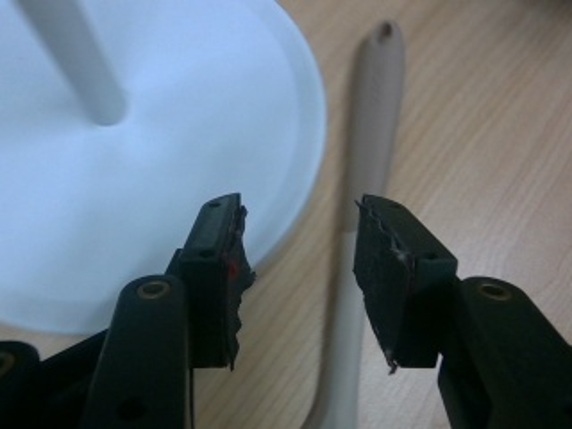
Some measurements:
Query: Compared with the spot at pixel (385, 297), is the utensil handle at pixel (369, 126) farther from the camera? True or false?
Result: true
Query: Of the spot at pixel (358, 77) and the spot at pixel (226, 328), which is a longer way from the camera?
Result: spot at pixel (358, 77)
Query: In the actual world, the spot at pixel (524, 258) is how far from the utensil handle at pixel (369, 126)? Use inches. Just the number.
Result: 3.8
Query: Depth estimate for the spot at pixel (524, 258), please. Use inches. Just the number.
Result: 7.4
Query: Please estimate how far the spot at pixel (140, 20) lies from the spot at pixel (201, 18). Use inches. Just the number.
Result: 1.3
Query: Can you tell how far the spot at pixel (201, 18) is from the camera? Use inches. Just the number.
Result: 8.0
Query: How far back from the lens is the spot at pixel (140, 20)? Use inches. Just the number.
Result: 7.9
